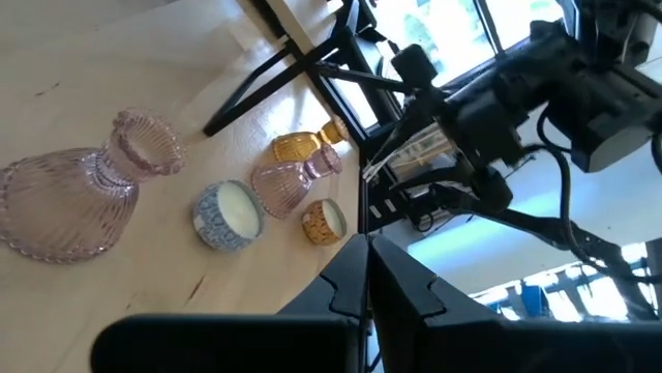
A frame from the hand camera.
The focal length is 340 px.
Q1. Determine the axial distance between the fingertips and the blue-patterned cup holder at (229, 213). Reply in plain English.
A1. It's 15.7 cm.

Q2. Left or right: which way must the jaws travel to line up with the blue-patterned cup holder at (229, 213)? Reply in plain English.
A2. Left, that's it.

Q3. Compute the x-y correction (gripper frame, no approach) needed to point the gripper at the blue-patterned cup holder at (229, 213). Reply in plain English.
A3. It's 9.8 cm to the left and 5.8 cm down.

